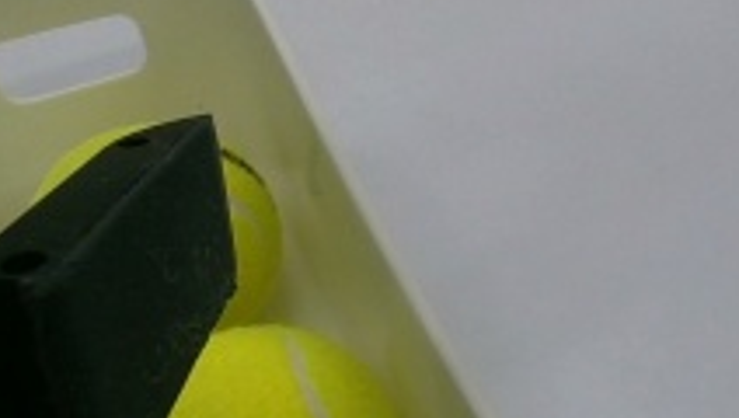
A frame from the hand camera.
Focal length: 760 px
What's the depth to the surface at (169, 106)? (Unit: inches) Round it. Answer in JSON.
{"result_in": 10}
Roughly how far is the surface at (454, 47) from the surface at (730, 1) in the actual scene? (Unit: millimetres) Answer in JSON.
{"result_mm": 141}
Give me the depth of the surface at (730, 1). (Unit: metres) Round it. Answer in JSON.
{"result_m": 0.34}
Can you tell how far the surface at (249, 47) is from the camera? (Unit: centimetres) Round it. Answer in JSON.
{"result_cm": 22}
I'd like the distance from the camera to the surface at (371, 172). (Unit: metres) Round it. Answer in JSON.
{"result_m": 0.29}
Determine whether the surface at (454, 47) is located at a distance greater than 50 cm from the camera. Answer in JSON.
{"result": false}
